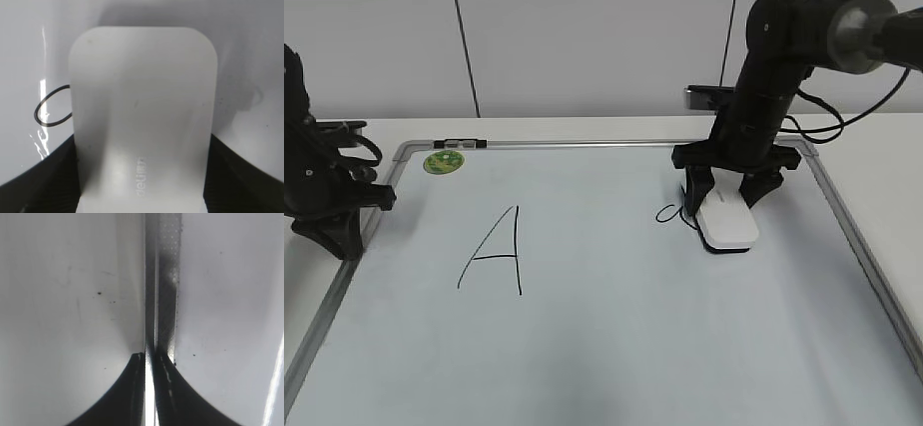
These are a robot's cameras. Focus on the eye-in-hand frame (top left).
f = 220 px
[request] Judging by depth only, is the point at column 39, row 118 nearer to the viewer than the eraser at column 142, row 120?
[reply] No.
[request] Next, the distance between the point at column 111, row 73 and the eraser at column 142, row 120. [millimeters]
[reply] ~24 mm
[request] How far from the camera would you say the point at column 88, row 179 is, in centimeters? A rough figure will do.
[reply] The camera is 10 cm from the point at column 88, row 179.
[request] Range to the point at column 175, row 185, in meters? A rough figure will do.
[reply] Approximately 0.10 m.
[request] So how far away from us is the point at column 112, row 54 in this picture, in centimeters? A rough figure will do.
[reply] Roughly 9 cm from the viewpoint.
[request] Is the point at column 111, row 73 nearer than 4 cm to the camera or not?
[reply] No.
